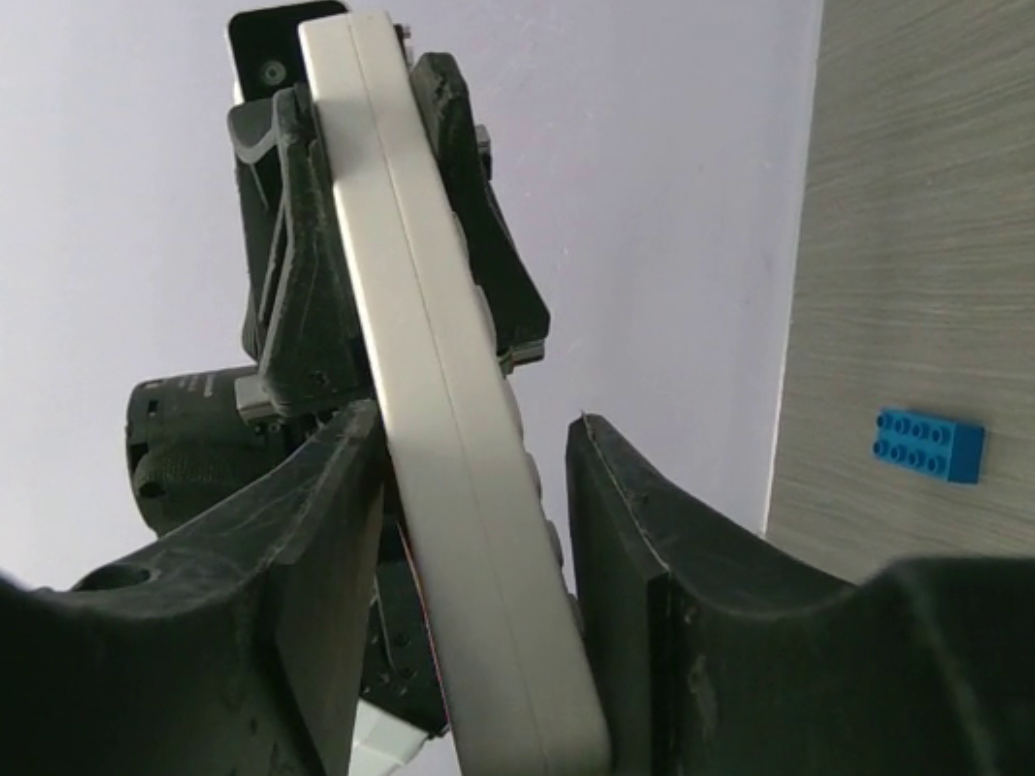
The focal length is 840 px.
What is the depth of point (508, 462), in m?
0.120
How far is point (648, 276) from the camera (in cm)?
72.2
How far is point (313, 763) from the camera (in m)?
0.078
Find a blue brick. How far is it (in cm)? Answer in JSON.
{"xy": [925, 443], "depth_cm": 46.3}
